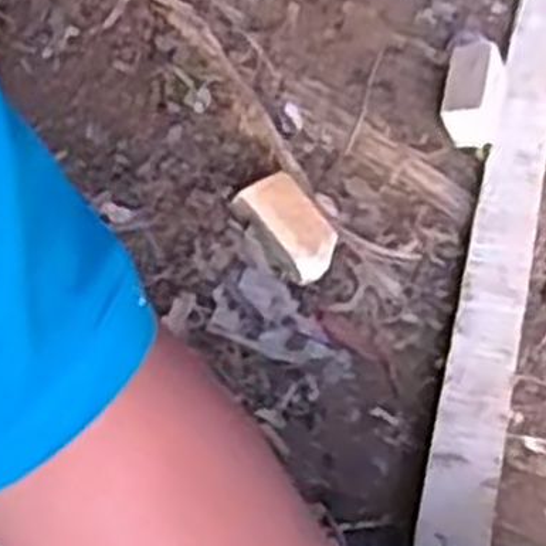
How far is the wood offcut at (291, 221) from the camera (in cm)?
85.6
